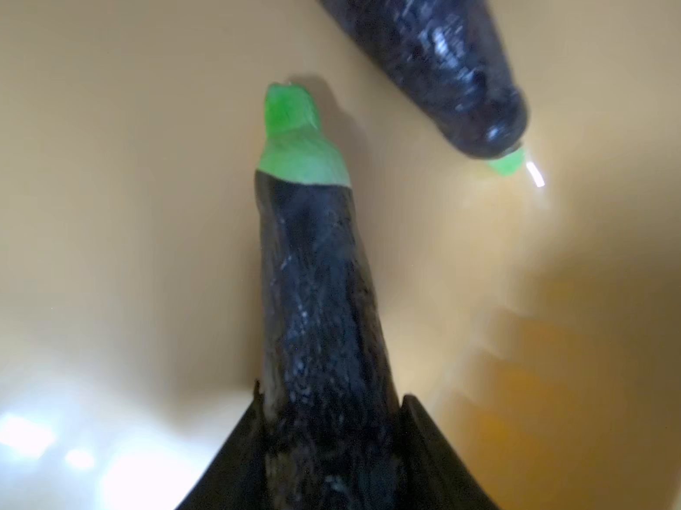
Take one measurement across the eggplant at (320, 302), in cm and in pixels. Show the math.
True size ~ 3.0 cm
Endpoints: (262, 305), (375, 300)
Size in the image = sqrt((375 - 262)**2 + (305 - 300)**2) = 113 px
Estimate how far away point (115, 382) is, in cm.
8.8
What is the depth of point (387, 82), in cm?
11.3
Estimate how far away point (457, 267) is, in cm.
13.4
